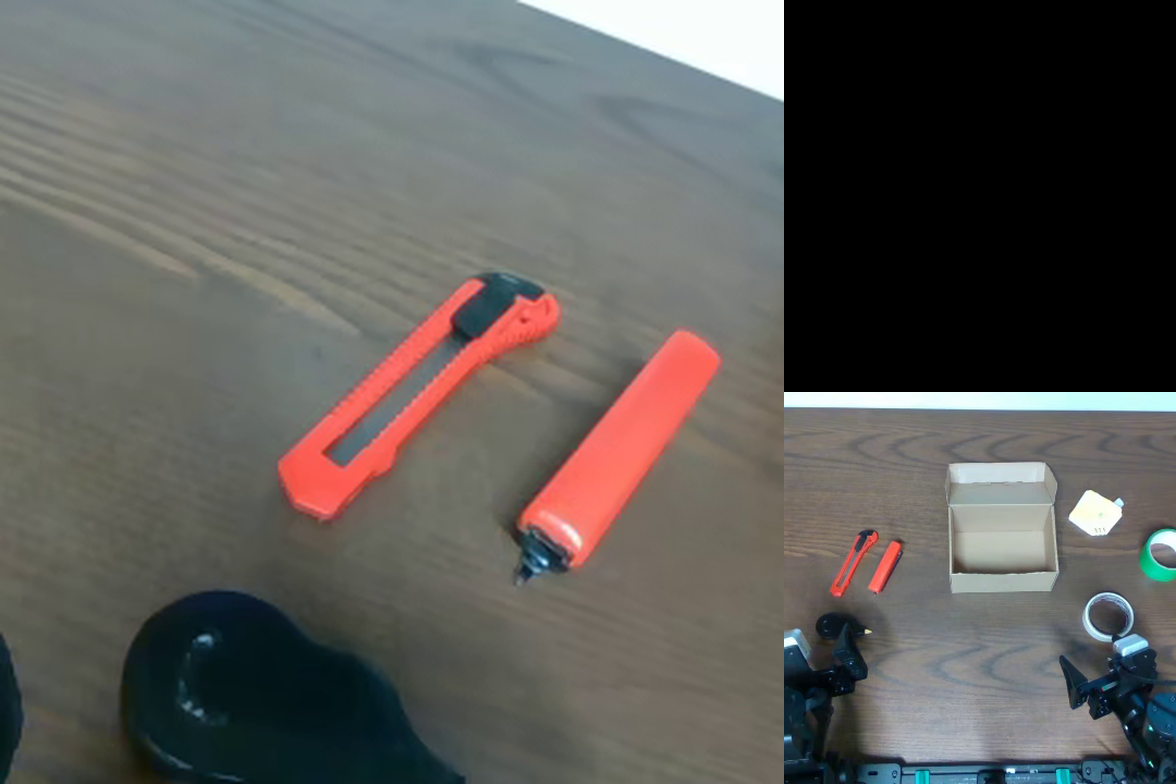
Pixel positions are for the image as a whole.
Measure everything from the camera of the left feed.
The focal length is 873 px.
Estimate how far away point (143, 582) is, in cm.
23.5
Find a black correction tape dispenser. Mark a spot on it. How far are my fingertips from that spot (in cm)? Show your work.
Where the fingertips would meet: at (405, 684), depth ≈ 9.5 cm
Black correction tape dispenser: at (276, 721), depth ≈ 20.4 cm
Ahead = object depth - fingertip depth = 20.4 - 9.5 = 10.9 cm
Right of the fingertips ≈ -3.1 cm
Down from the fingertips ≈ 4.7 cm
Distance = √(ahead² + right² + down²) = √(10.9² + (-3.1)² + 4.7²) = 12.3 cm
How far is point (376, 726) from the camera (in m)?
0.211
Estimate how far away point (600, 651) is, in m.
0.259
